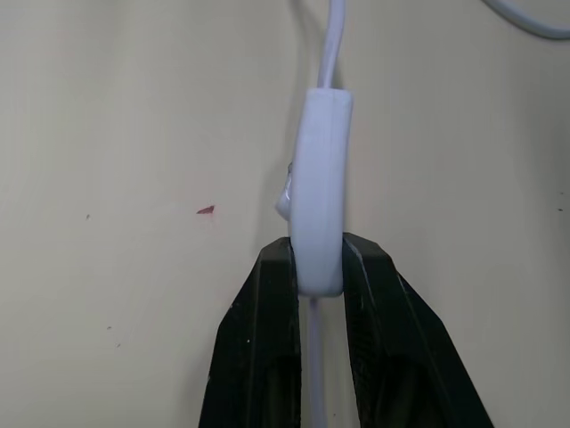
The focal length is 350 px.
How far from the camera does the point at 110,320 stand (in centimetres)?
12.5

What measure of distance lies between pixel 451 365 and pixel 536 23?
206 mm

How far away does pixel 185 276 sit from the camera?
13.1 cm

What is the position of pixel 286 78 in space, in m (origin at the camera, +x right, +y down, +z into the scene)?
(0.003, -0.062, 0.160)

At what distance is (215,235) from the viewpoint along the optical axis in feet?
0.45

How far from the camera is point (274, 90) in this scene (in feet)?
0.52

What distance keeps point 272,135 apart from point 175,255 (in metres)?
0.06

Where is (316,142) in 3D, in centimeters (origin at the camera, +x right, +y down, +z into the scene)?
(0.9, -1.9, 9.2)

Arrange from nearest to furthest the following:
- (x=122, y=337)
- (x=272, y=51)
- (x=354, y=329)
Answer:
1. (x=354, y=329)
2. (x=122, y=337)
3. (x=272, y=51)

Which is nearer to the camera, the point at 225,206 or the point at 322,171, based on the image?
the point at 322,171

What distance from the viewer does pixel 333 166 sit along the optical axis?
0.09 m

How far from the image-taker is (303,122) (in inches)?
3.71

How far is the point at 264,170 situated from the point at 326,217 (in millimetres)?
63

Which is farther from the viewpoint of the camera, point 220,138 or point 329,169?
point 220,138

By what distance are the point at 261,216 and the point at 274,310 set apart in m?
0.07

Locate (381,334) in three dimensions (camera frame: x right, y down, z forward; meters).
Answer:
(0.018, 0.022, 0.063)

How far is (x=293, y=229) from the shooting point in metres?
0.09

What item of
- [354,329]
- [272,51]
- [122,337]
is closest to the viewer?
[354,329]

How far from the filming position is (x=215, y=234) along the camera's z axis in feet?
0.45

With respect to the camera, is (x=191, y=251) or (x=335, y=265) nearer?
(x=335, y=265)

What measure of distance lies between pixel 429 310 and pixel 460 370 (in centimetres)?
1.1

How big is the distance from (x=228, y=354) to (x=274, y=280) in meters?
0.02

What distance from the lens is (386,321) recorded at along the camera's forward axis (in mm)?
65
